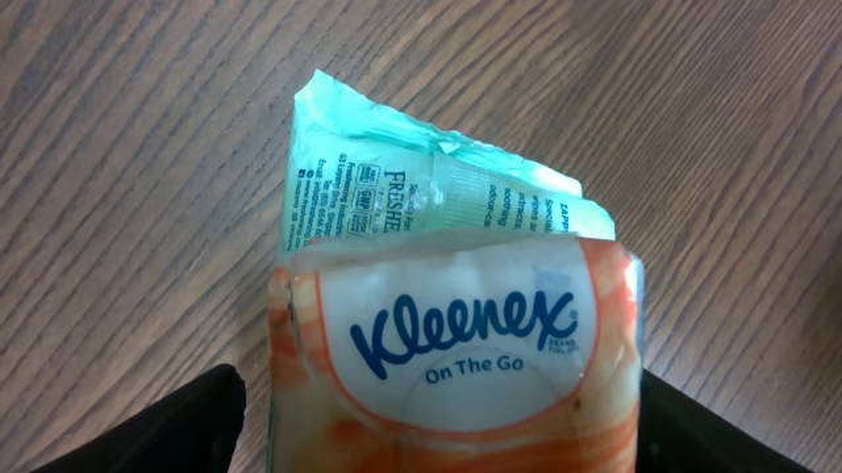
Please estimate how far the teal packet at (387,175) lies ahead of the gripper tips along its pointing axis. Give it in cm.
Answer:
1.0 centimetres
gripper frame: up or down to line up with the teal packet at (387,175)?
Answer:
up
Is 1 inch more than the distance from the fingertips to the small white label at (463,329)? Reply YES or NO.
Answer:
NO
